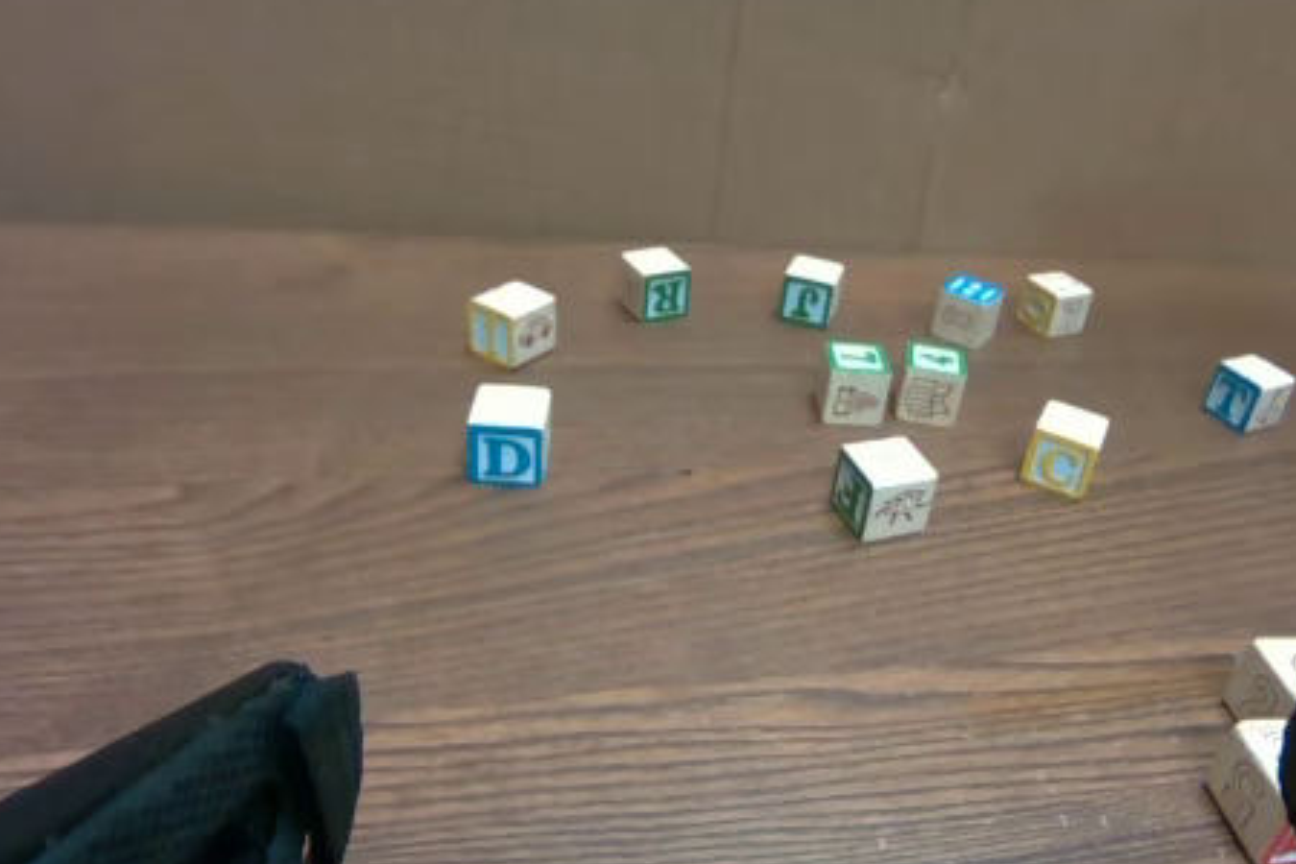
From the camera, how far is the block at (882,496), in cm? 37 centimeters.
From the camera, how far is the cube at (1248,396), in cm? 50 centimeters.
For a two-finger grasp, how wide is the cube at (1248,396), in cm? I'd put it at 4 centimeters.
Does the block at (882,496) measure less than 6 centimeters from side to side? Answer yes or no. yes
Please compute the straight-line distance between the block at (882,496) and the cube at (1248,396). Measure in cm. That's roughly 25 centimeters.
